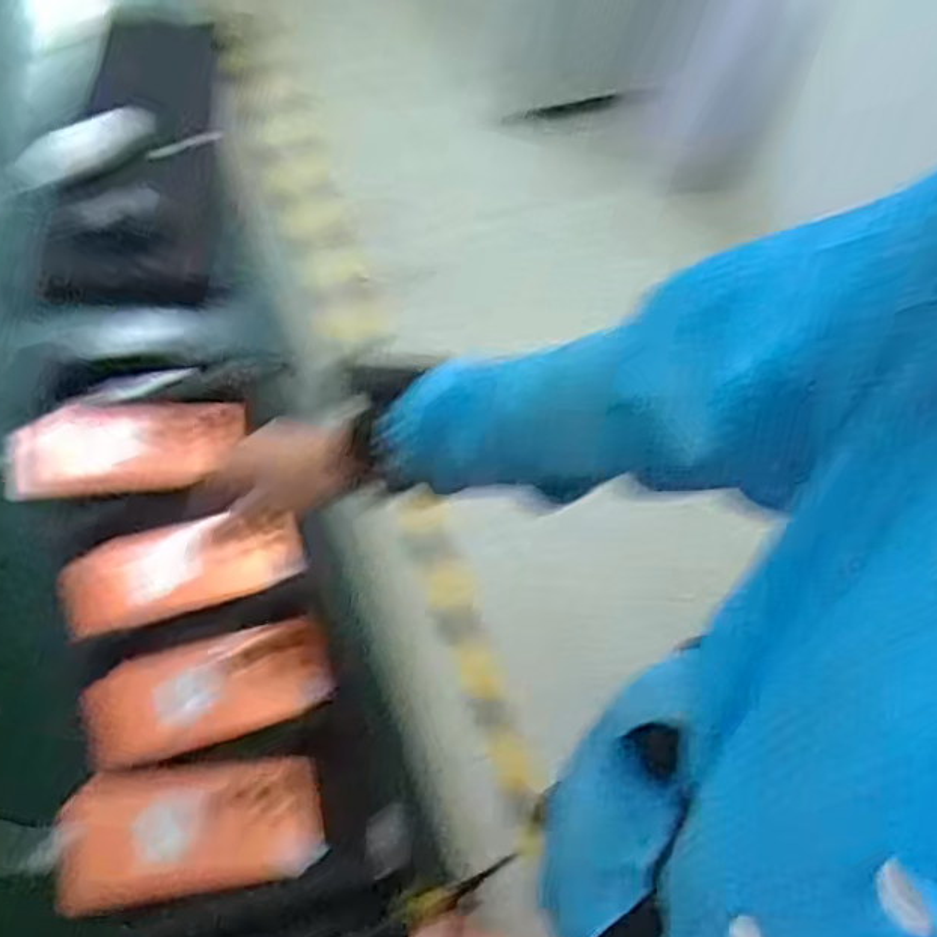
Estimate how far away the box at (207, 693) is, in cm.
72.5
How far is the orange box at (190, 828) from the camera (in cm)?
66.1
